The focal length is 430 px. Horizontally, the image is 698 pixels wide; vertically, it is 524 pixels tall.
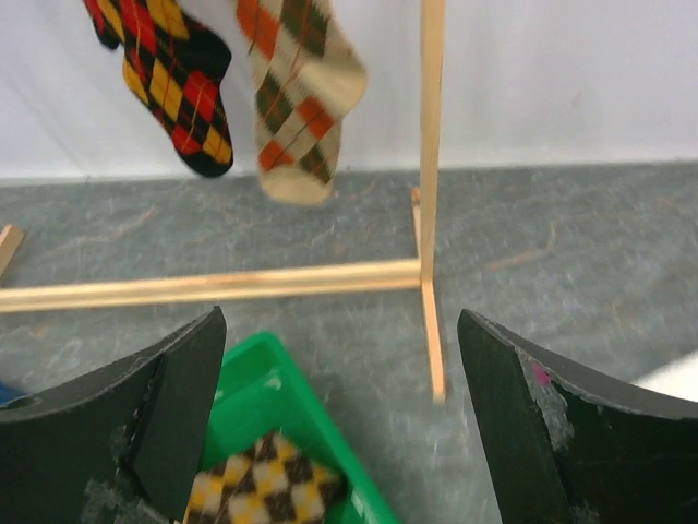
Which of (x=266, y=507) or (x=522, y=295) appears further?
(x=522, y=295)

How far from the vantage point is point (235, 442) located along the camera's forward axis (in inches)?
16.44

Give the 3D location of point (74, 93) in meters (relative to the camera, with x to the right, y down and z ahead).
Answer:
(-0.383, -0.239, 0.594)

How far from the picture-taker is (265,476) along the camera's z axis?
346 mm

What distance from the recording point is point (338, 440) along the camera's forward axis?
35.0cm

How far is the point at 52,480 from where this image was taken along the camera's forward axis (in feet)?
0.203

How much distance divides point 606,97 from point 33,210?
33.11 inches

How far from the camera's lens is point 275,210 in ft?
1.962

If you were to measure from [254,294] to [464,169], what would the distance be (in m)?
0.333

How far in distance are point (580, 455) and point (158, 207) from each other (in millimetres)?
656

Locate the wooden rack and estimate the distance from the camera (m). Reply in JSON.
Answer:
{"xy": [432, 131], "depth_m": 0.315}

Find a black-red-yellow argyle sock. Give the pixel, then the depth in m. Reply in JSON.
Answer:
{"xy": [175, 82], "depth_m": 0.416}

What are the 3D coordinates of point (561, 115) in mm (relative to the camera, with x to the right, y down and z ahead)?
(274, -189, 542)

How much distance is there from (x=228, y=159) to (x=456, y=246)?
11.54 inches

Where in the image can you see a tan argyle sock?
[300, 98]

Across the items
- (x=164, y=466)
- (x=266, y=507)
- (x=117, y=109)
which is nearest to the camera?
(x=164, y=466)

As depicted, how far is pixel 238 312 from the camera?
0.508 metres

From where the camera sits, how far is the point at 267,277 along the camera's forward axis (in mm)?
483

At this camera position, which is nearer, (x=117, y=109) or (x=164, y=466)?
(x=164, y=466)

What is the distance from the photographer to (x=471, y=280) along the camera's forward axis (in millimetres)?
493
